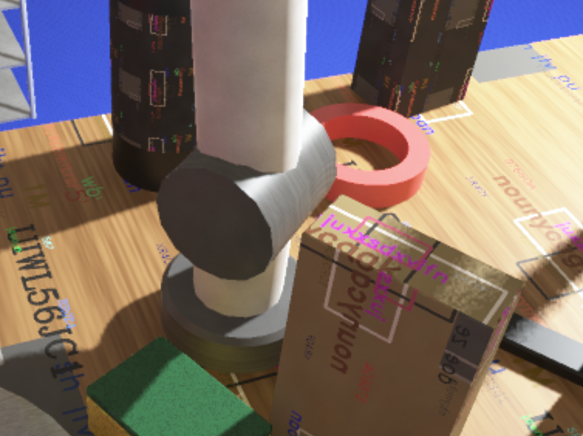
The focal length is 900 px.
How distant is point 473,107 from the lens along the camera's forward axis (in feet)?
2.805

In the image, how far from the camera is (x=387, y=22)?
78.3cm

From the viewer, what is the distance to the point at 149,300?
0.624m

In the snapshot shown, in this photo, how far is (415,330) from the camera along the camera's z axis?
41.6 cm

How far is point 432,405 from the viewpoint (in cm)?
43.6

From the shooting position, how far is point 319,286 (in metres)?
0.436

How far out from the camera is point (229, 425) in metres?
0.505
